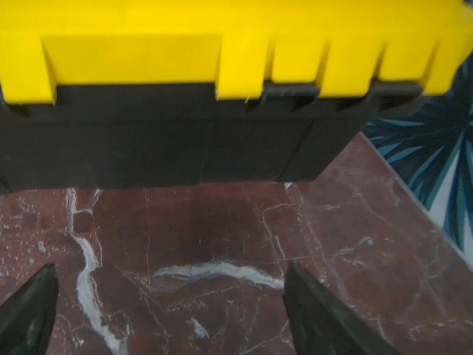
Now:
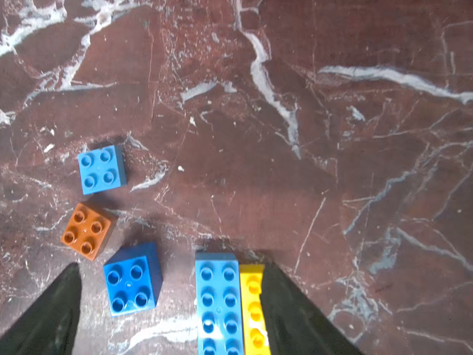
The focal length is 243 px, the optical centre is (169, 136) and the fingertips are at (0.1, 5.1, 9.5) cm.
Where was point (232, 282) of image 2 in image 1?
out of view
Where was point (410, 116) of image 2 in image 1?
[256, 321]
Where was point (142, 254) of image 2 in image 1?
out of view
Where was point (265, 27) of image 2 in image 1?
[98, 229]
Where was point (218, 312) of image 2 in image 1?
out of view
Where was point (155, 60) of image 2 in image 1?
out of view
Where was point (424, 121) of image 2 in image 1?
[272, 327]
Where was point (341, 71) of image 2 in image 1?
[176, 271]
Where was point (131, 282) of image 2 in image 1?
out of view
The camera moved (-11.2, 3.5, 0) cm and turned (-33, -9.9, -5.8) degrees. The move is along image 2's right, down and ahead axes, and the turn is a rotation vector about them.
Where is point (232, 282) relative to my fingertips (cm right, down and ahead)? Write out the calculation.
In image 1: out of view, so can't triangulate
Depth: about 17.6 cm
Right of the camera: about 4.5 cm
Down from the camera: about 9.9 cm
From the fingertips = (right, down, depth) - fingertips = (4.5, 9.9, 17.6) - (0.1, 5.1, 9.5) = (4.4, 4.8, 8.1) cm
Between the fingers? no
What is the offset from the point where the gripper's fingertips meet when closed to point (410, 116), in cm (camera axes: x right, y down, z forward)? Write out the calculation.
In image 1: (256, 321)
Lens distortion: small
Corrected for the turn = (256, 321) rotated by (33, 9.9, 5.8) degrees = (272, 167)
Disparity in x = 272 - 410 = -138 px
Pixels from centre = 272 - 169 = 103 px
Depth = (focal length * move right - pixels from centre * move ahead) / disparity = (243 * (-11.2) - 103 * 0) / (-138) = (-2721.6 - 0) / (-138) = -2721.6 / (-138) = 19.7 cm
Right of the camera = (x - centre x) * depth / focal length = (410 - 169) * 19.7 / 243 = 19.5 cm
Down from the camera = (y - centre y) * depth / focal length = (116 - 136) * 19.7 / 243 = -1.6 cm
From the fingertips = (right, down, depth) - fingertips = (19.5, -1.6, 19.7) - (0.1, 5.1, 9.5) = (19.4, -6.7, 10.2) cm
Between the fingers? no
